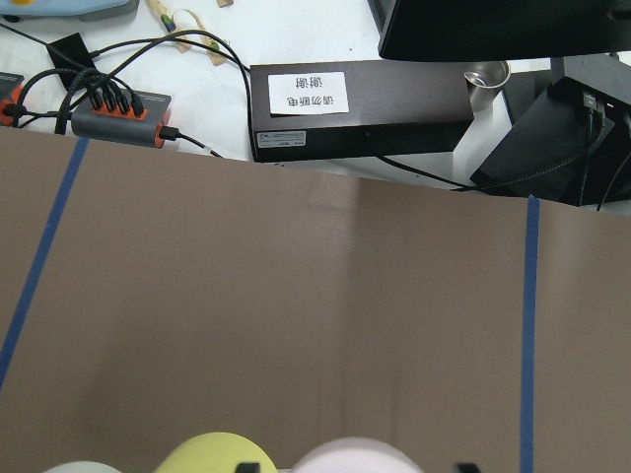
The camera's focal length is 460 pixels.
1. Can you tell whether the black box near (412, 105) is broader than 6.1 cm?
Yes
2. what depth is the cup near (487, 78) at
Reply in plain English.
50.1 cm from the camera.
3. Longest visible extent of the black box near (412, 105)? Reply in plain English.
About 22.3 cm.
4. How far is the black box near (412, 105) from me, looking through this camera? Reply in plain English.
About 47.2 cm from the camera.
